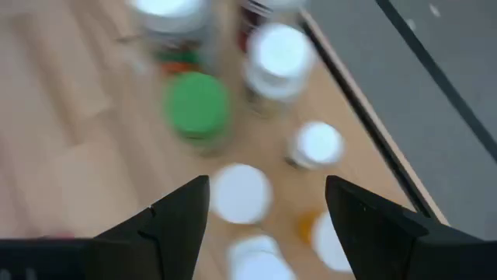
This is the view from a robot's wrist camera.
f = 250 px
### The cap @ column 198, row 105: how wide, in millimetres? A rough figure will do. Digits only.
44

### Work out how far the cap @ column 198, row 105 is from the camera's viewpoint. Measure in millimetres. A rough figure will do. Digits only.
172

